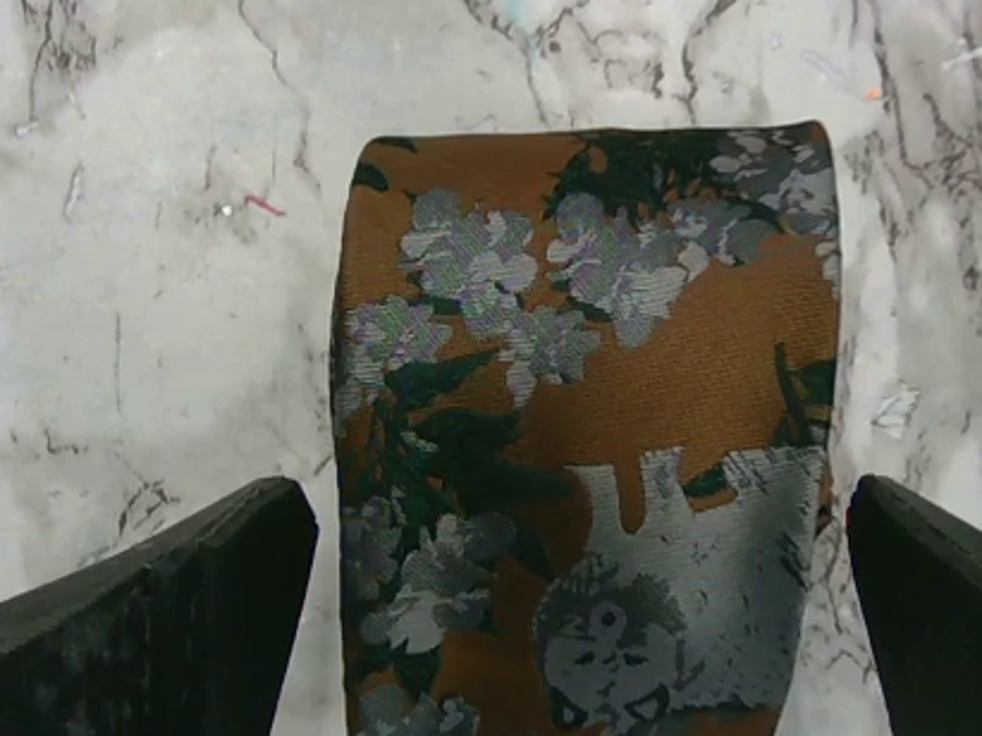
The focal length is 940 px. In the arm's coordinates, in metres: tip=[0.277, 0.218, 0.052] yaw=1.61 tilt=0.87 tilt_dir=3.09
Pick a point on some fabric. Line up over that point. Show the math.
Fabric: pixel (584, 323)
Going straight down, the gripper lands at: (573, 502)
Gap right in the picture ~ 0.001 m
Gap up in the picture ~ 0.027 m
Picture right, in the arm's axes = (cos(yaw), sin(yaw)) = (cos(1.61), sin(1.61)) = (-0.039, 0.999)
Picture up, in the arm's axes = (-sin(yaw), cos(yaw)) = (-0.999, -0.039)
Move = gap right * picture right + gap up * picture up = 0.001 * (-0.039, 0.999) + 0.027 * (-0.999, -0.039) = (-0.027, 0.000) m
Goal = tip + move = (0.277, 0.218) + (-0.027, 0.000) = (0.250, 0.218) m
Length of the move = sqrt((-0.027)**2 + 0.000**2) = 0.027 m
Lined up before the move (within 0.02 m)? 0.027 >= 0.02, so no
